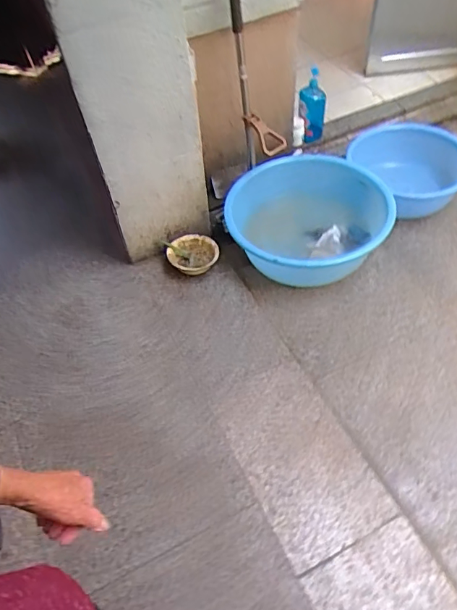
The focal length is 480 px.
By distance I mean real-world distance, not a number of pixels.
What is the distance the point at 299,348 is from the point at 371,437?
32.5cm

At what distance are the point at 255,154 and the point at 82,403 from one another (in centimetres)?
107.1

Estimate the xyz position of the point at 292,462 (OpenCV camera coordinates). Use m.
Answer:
(0.165, 0.405, 1.227)

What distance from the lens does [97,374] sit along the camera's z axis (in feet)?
4.649

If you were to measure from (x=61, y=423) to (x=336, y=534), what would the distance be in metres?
0.772

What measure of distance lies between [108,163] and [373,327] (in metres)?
0.943

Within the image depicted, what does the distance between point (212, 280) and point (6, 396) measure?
2.386 feet

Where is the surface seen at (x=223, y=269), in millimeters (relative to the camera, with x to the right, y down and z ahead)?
(-16, -123, 1636)

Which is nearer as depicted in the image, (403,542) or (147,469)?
(403,542)

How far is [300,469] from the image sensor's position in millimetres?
1217

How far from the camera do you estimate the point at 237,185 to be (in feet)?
5.657

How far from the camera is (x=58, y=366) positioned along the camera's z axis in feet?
4.695

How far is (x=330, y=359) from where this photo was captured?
4.677ft

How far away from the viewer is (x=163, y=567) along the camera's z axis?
3.575ft

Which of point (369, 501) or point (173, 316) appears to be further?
point (173, 316)

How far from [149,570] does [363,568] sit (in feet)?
1.586

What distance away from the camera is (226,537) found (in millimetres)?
1112

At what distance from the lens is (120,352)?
1450 mm

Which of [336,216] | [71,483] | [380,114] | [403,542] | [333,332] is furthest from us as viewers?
[380,114]

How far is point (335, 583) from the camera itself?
104.9 cm

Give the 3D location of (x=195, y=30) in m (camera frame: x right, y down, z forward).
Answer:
(-0.105, -0.875, 1.523)

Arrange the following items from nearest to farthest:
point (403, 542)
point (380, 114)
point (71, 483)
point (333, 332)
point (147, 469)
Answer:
point (71, 483) < point (403, 542) < point (147, 469) < point (333, 332) < point (380, 114)
